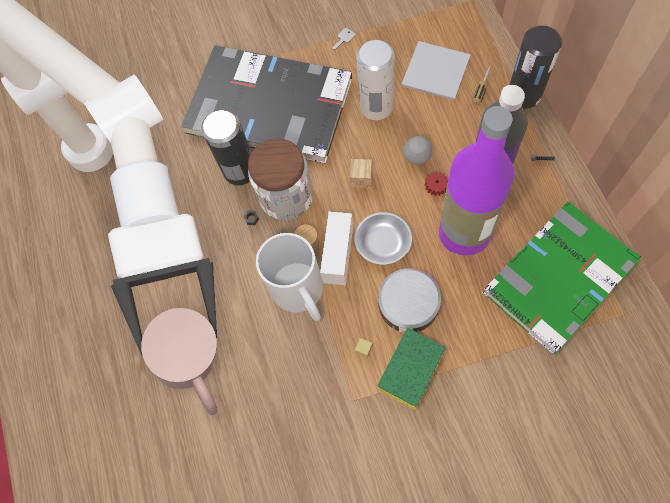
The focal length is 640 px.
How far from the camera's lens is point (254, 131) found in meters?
1.00

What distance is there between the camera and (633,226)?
52.18 inches

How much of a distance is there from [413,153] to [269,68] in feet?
0.93

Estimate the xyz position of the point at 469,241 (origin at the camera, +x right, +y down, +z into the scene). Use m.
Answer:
(0.182, -0.014, 0.868)

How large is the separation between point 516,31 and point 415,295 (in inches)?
37.18

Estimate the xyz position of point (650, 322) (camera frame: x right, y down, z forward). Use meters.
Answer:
(0.432, 0.097, 0.870)

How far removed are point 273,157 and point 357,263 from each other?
0.19m

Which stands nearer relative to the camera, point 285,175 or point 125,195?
point 125,195

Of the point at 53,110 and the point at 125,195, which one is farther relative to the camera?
the point at 53,110

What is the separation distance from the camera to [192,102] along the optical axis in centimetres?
102.7

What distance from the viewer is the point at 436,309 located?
86.2 cm

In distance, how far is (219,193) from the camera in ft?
3.25

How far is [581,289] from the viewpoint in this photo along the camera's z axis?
873 mm

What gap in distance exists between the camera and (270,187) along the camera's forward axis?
0.87 m

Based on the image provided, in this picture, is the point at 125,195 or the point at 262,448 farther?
the point at 262,448

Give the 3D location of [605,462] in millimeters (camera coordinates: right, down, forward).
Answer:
(345, 269, 812)

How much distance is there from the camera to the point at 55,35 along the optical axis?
668 mm

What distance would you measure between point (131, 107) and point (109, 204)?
1.214 feet

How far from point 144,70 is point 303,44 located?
271 mm

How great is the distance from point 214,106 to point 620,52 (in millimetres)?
734

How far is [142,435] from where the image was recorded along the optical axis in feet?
2.85
